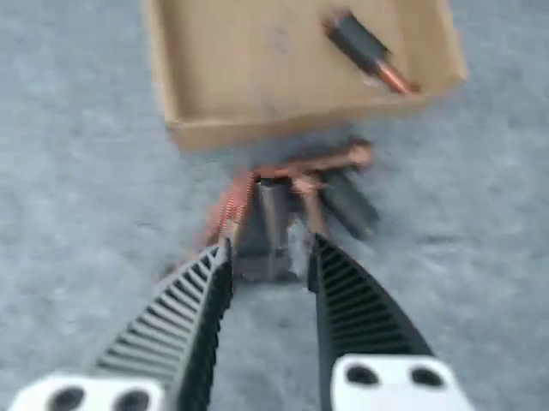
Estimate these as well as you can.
lens-to-cardboard box located at <284, 128> distance	20.9 centimeters
the spot at pixel <507, 103> rearward offset from the spot at pixel <96, 397>	14.9 centimeters
farther target (the spot at pixel <57, 54>, the spot at pixel <270, 128>)	The spot at pixel <57, 54>
camera depth of the spot at pixel <487, 161>	21.3 centimeters
depth at the spot at pixel <485, 299>	20.1 centimeters
the spot at pixel <85, 203> depth estimate	21.4 centimeters
